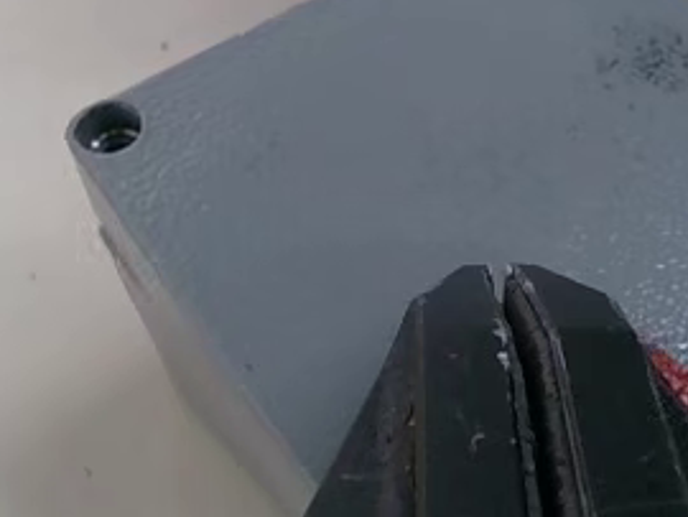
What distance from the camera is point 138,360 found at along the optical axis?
16.4cm

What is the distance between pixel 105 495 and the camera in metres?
0.152

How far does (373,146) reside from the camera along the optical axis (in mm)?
116

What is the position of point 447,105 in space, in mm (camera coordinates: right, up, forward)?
(12, 18, 119)

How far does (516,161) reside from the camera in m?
0.115

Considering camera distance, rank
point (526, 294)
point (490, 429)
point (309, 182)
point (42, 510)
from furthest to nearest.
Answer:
point (42, 510), point (309, 182), point (526, 294), point (490, 429)

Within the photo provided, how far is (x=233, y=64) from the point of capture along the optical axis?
12.2 cm

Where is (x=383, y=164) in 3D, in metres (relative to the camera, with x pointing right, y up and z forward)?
(0.005, 0.011, 0.115)

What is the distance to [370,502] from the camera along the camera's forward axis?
6.7 cm

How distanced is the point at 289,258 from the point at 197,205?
0.012 m

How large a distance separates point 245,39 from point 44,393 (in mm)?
70

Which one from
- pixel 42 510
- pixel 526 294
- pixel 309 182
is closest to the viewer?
pixel 526 294

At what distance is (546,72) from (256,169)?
3.8cm

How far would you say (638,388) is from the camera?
72 mm

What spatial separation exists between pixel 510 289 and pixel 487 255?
13 mm

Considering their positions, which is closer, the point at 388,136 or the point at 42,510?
the point at 388,136

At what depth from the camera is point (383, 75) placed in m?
0.122

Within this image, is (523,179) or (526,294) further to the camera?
(523,179)

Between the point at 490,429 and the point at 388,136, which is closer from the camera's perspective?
the point at 490,429

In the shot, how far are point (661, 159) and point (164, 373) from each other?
86mm

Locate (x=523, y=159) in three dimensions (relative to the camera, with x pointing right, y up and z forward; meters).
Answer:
(0.021, 0.012, 0.115)

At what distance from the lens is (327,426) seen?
0.322 ft
